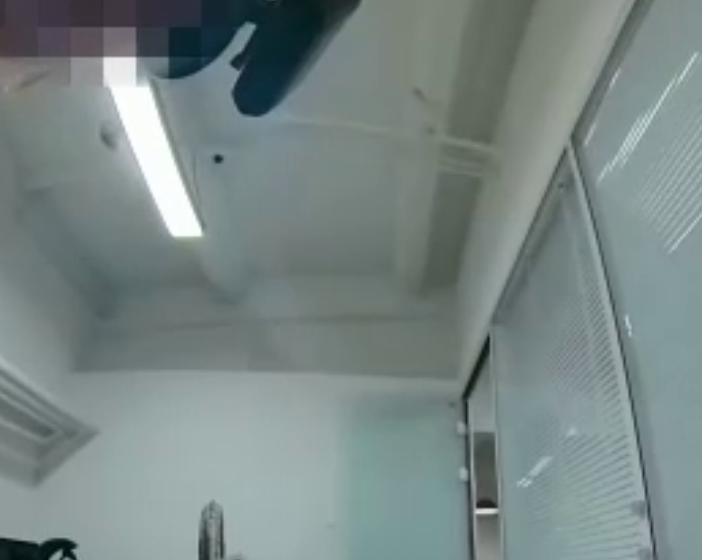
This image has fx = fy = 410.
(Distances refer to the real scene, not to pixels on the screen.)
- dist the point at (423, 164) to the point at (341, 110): 22 inches
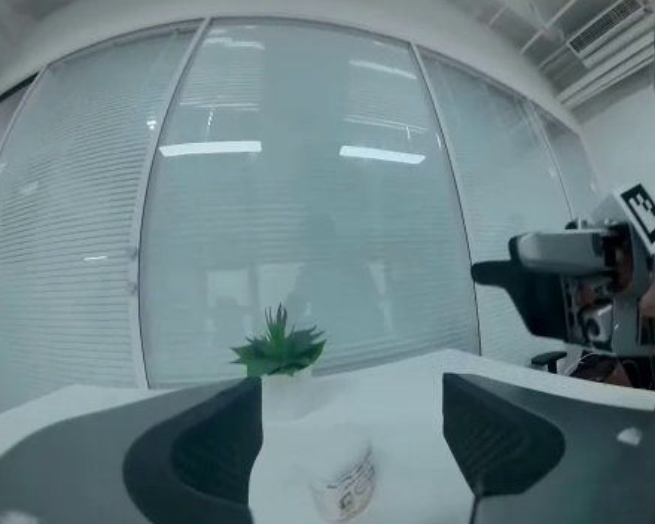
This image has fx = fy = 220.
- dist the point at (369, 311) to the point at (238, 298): 15 inches
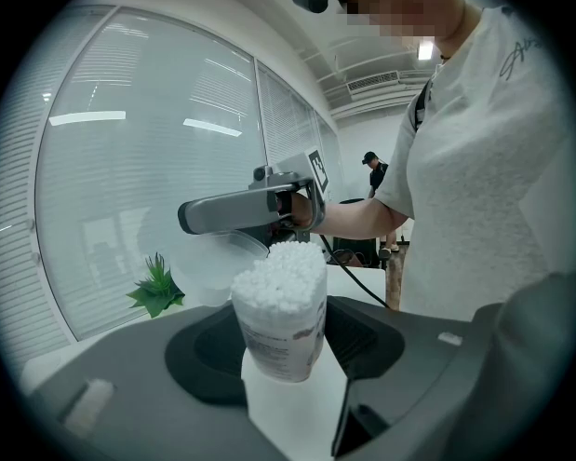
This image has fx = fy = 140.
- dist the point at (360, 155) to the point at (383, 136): 25 inches
